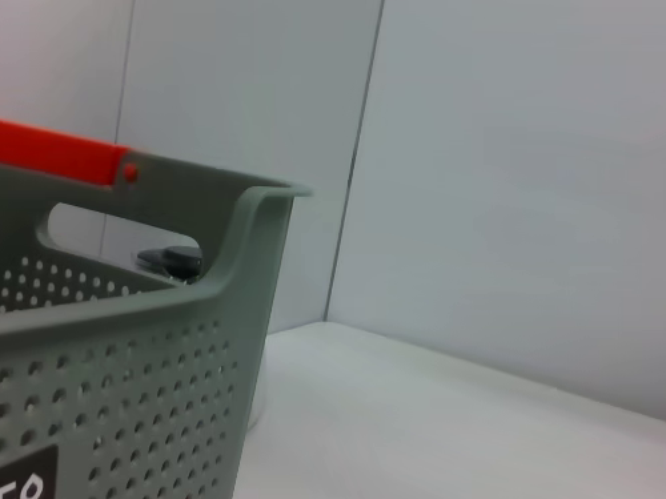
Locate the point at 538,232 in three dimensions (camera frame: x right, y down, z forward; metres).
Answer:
(0.216, -0.018, 0.870)

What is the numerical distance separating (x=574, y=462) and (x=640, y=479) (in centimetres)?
4.8

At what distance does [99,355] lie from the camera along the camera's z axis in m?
0.25

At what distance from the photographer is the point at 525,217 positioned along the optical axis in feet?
2.87

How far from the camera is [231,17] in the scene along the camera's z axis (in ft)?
2.23

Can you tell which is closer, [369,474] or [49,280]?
[49,280]

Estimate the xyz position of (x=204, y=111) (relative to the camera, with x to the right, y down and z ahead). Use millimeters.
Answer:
(-108, -117, 677)

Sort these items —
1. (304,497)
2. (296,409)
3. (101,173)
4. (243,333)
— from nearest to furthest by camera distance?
1. (243,333)
2. (101,173)
3. (304,497)
4. (296,409)

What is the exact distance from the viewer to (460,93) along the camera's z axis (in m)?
0.89

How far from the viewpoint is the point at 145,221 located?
0.42m

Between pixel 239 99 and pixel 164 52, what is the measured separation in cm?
11.1

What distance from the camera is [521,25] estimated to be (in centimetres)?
85.9

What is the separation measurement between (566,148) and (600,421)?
0.903 feet

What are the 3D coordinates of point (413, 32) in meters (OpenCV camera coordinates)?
(0.089, -0.241, 0.904)

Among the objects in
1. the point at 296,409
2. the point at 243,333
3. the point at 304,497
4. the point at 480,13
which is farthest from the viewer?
the point at 480,13

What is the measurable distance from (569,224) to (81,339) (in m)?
0.70

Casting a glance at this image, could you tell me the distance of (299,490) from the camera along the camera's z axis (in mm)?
510

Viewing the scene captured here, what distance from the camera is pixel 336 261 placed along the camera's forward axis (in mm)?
961

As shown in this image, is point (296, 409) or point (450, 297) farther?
point (450, 297)

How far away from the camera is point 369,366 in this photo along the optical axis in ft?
2.67

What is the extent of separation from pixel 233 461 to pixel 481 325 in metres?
0.59

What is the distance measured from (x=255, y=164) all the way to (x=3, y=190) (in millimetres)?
333

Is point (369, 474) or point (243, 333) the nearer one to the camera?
point (243, 333)
